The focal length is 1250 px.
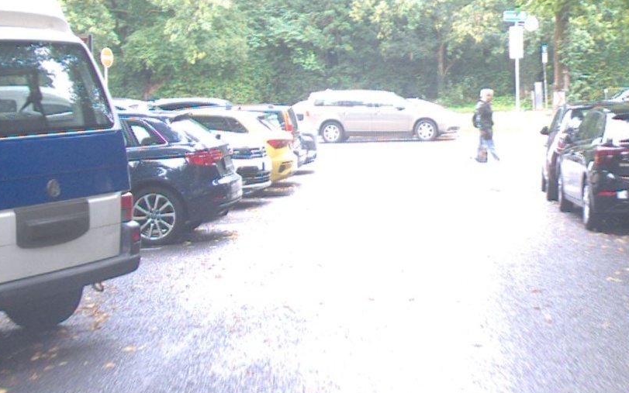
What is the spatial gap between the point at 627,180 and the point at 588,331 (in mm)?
6501

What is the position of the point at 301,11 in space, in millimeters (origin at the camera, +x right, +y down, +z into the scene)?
(-863, -10953, 78065)

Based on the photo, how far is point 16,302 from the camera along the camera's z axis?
7.41 metres

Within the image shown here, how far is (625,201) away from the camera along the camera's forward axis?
46.7 ft

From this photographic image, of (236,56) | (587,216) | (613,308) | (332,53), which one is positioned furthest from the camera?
(332,53)

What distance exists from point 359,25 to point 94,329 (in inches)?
2640

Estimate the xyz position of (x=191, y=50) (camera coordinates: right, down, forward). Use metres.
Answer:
(-6.80, -7.77, 70.90)

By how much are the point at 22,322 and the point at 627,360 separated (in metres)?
4.10

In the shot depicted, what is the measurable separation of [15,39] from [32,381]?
198 cm

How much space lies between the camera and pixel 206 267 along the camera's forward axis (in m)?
11.4

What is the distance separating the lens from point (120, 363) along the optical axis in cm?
742

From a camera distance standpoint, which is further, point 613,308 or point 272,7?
point 272,7

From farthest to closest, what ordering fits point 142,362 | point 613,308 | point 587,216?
point 587,216, point 613,308, point 142,362

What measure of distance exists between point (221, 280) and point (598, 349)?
4037mm

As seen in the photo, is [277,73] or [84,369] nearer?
[84,369]

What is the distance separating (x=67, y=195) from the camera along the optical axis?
25.6 feet

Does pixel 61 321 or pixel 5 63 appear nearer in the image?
pixel 5 63

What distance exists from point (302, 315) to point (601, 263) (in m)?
3.60

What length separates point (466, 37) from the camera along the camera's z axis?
70356 mm

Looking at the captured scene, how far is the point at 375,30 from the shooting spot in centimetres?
7766

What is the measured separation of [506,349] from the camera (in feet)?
24.5

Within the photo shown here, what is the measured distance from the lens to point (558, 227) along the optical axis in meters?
14.9

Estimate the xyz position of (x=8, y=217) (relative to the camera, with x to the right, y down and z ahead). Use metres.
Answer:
(-1.72, 0.10, 7.41)
